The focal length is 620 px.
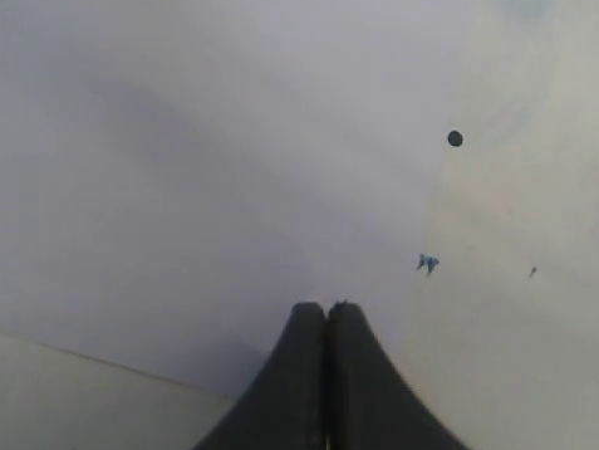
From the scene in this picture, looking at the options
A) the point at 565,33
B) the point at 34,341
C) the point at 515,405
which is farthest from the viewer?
the point at 565,33

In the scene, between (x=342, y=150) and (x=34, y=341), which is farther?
(x=342, y=150)

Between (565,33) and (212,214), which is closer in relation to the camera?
(212,214)

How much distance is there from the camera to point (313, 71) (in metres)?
0.139

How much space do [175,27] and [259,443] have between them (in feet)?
0.304

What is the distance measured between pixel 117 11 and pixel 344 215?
0.212ft

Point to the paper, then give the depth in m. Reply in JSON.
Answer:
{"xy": [168, 99], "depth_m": 0.129}

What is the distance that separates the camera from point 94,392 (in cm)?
11.3

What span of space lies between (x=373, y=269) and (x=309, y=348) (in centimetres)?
3.9

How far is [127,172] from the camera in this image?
0.403 feet

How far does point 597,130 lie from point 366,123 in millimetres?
65

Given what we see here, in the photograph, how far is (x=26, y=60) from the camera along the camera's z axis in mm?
123

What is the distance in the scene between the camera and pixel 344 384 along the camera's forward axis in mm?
88

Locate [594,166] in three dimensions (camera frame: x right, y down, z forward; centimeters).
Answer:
(7.5, -1.5, 15.5)

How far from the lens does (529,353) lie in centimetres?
13.8

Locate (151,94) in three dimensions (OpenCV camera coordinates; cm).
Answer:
(-3.1, -2.7, 12.8)

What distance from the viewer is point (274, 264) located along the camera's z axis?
12.7 cm

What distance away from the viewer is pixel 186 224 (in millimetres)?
124
